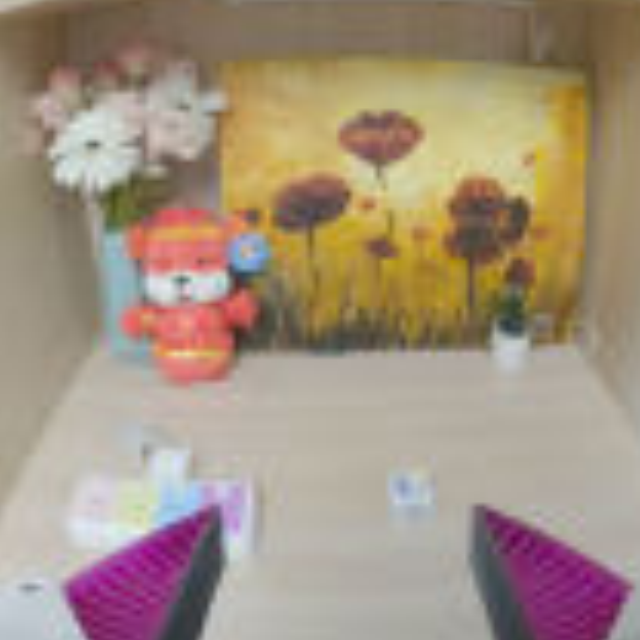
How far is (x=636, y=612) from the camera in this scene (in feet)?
0.27

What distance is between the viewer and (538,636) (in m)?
0.09

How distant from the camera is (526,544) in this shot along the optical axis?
12.3 centimetres

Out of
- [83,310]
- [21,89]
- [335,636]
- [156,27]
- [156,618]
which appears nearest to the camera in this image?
[156,618]

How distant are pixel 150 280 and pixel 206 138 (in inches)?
7.32

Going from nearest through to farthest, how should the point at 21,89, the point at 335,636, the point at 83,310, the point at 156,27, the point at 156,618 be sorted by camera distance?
the point at 156,618 → the point at 335,636 → the point at 21,89 → the point at 156,27 → the point at 83,310

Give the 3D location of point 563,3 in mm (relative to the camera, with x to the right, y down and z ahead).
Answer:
(330, -434, 588)

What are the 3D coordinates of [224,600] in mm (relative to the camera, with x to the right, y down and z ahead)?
(-85, 246, 423)

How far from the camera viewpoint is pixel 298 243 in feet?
2.30

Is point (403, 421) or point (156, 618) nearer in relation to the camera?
point (156, 618)

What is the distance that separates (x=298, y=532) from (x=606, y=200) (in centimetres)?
55.5

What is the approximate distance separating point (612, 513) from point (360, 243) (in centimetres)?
45.3

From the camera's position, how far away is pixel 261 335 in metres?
0.74

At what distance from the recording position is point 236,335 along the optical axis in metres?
0.75

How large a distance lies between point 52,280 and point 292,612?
514 millimetres

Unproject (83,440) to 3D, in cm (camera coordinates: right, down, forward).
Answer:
(-29.4, 14.9, 61.2)

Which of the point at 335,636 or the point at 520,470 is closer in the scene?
the point at 335,636

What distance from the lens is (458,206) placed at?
678 millimetres

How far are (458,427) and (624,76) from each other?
47.6 centimetres

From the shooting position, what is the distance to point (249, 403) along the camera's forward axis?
668mm

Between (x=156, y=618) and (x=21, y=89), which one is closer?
(x=156, y=618)

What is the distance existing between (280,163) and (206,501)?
16.52 inches

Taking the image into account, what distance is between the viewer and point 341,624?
401 mm
